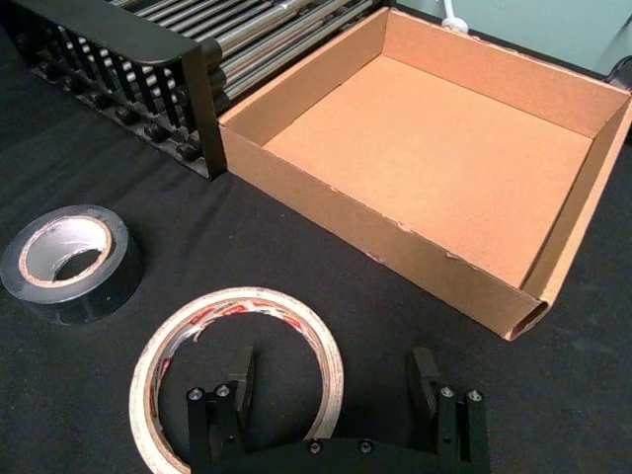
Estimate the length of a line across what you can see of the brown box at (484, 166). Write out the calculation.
Physical size ≈ 20.2 cm
Edge pixels: (307, 57), (586, 228)
Apparent size = √((586 − 307)² + (228 − 57)²) = 327 px
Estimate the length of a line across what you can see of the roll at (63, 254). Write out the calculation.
Physical size ≈ 6.5 cm
Edge pixels: (31, 222), (116, 307)
Apparent size = √((116 − 31)² + (307 − 222)²) = 120 px
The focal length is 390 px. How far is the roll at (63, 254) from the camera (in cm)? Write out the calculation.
Distance from the camera = focal length × physical size ÷ apparent size = 390 × 6.5 ÷ 120 = 21.1 cm
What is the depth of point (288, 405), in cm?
17.3
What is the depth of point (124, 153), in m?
0.268
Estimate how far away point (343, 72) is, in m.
0.313
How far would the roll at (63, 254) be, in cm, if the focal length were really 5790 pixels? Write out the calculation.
Distance from the camera = focal length × physical size ÷ apparent size = 5790 × 6.5 ÷ 120 = 313.6 cm
